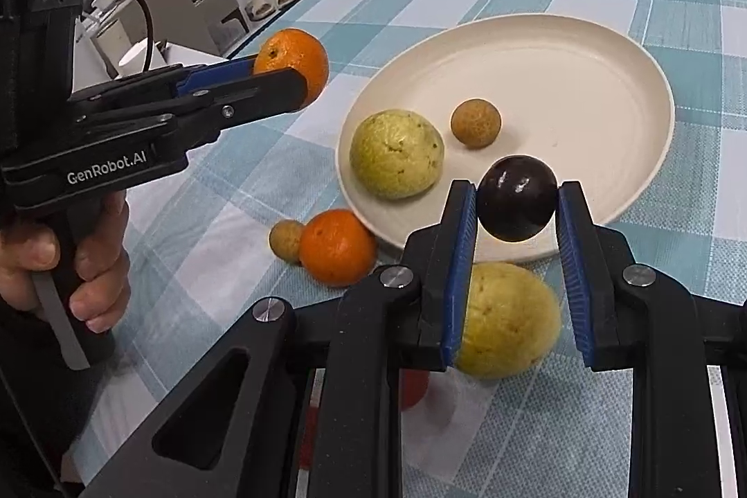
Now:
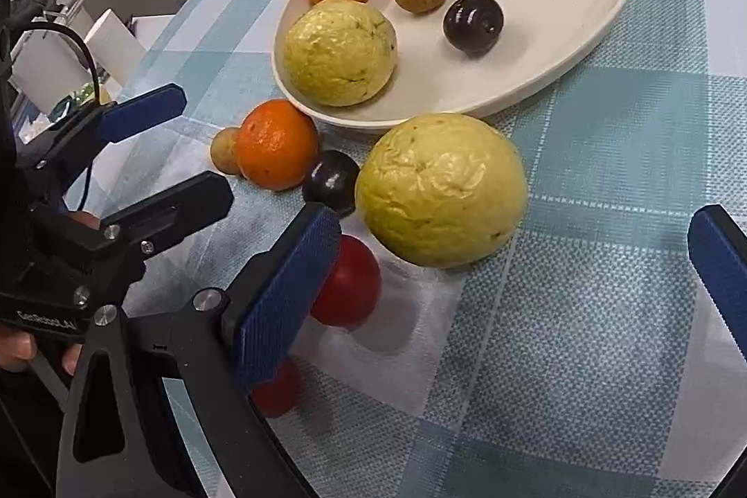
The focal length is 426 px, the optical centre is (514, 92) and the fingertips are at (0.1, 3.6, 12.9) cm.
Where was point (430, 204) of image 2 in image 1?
[492, 338]
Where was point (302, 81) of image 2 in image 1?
[365, 177]
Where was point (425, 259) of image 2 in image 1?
[476, 372]
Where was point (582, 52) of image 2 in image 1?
[614, 219]
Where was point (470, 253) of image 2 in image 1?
[512, 371]
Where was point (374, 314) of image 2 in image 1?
[421, 400]
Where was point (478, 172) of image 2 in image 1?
[529, 318]
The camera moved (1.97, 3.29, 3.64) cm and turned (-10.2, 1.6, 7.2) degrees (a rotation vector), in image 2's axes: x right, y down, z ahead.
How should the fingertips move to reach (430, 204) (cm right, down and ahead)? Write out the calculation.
Same point in image 1: (492, 338)
Lens distortion: noticeable, but triangulation still works here
Corrected for the turn = (492, 338) rotated by (10.2, -1.6, -7.2) degrees = (506, 247)
Disparity in x = 506 - 430 = 76 px
Pixels from centre = 506 - 514 = -8 px
Depth = (focal length * move right - pixels from centre * move ahead) / disparity = (426 * 1.97 - (-8) * 3.64) / 76 = (839.22 - (-29.12)) / 76 = 868.34 / 76 = 11.4 cm
Right of the camera: about -2.4 cm
Down from the camera: about 3.1 cm
Offset = (right, down, depth) - fingertips = (-2.4, 3.1, 11.4) - (0.1, 3.6, 12.9) = (-2.5, -0.5, -1.5) cm
Between the fingers? maybe
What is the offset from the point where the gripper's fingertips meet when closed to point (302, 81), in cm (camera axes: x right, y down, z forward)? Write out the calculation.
Same point in image 1: (365, 177)
Lens distortion: too large to triangulate
Depth: about 16.4 cm
Right of the camera: about -9.0 cm
Down from the camera: about -0.5 cm
Offset = (right, down, depth) - fingertips = (-9.0, -0.5, 16.4) - (0.1, 3.6, 12.9) = (-9.1, -4.1, 3.5) cm
Between the fingers? no
